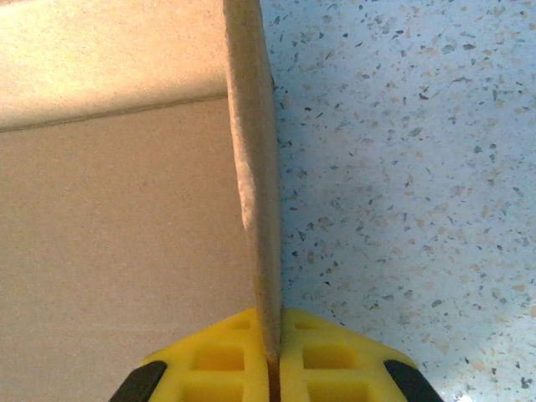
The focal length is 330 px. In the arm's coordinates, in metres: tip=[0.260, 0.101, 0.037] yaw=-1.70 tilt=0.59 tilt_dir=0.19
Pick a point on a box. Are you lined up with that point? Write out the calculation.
Box: pixel (140, 193)
Spot straight below the gripper: (288, 306)
Gap right in the image ~ -0.057 m
Gap up in the image ~ 0.043 m
Image right, in the arm's axes = (cos(yaw), sin(yaw)) = (cos(-1.70), sin(-1.70)) = (-0.129, -0.992)
Image up, in the arm's axes = (-sin(yaw), cos(yaw)) = (0.992, -0.129)
Move = gap right * image right + gap up * image up = -0.057 * (-0.129, -0.992) + 0.043 * (0.992, -0.129) = (0.050, 0.051) m
Target = tip + move = (0.260, 0.101) + (0.050, 0.051) = (0.310, 0.152) m
Length of the move = sqrt(0.050**2 + 0.051**2) = 0.071 m
Lined up (within 0.02 m)? 0.071 >= 0.02, so no
